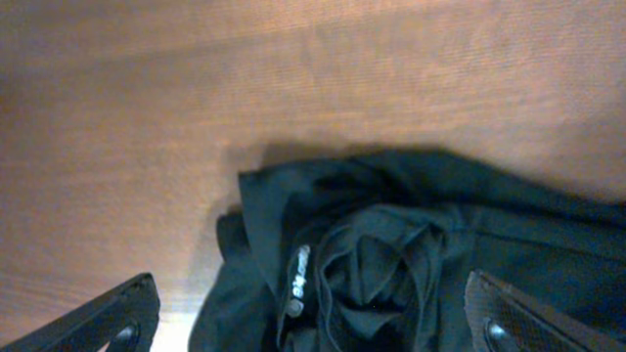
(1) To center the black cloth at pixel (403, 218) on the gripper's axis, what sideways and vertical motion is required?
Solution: Right by 6.9 centimeters, down by 6.4 centimeters
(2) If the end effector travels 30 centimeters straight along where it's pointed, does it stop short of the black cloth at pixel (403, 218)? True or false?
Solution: False
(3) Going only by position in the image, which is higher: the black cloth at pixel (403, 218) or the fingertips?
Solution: The black cloth at pixel (403, 218)
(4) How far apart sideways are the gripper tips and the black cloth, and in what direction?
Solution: Right by 6.9 centimeters
